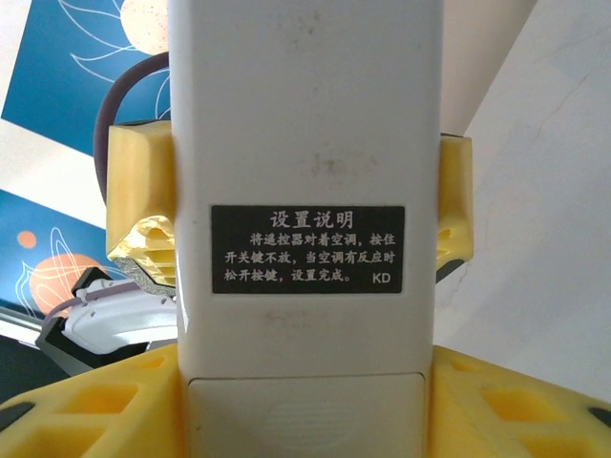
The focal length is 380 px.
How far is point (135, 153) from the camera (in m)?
0.08
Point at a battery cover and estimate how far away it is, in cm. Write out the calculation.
Location: (305, 420)
Edge pixels: (188, 415), (425, 415)
Size in the image = 425 - 188 = 237 px
Actual size: about 4.9 cm
Distance = focal length * actual size / size in the image = 380 * 4.9 / 237 = 7.9 cm
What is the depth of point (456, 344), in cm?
46.3
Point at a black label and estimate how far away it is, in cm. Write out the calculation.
Location: (307, 250)
Edge pixels: (212, 249), (402, 249)
Size in the image = 402 - 212 = 190 px
Actual size: about 3.7 cm
Distance = focal length * actual size / size in the image = 380 * 3.7 / 190 = 7.4 cm
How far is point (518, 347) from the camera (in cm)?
37.8
